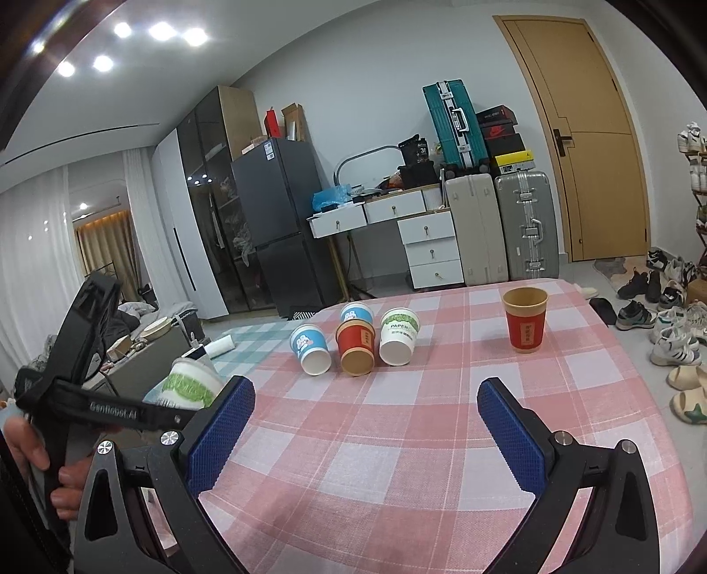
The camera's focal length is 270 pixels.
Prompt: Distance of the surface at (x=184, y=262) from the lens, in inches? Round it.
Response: 124 in

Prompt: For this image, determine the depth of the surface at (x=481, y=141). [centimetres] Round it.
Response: 147 cm

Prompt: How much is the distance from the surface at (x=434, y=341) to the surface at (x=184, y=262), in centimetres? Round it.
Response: 383 cm

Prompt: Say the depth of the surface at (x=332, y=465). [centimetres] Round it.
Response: 28 cm

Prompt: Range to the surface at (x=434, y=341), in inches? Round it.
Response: 19 in

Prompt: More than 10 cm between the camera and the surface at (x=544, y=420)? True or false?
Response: true

